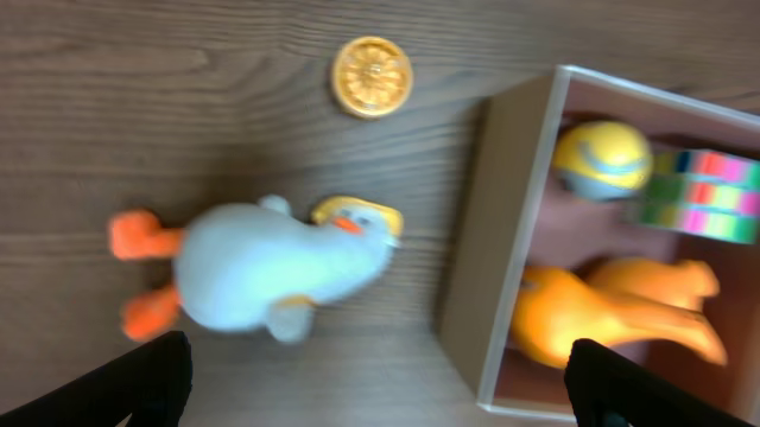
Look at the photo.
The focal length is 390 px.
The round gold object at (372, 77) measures 5.3 centimetres across.
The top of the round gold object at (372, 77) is 2.3 centimetres above the tabletop.
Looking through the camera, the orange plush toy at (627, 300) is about 25.7 centimetres away.
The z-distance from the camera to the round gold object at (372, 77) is 25.2 centimetres.
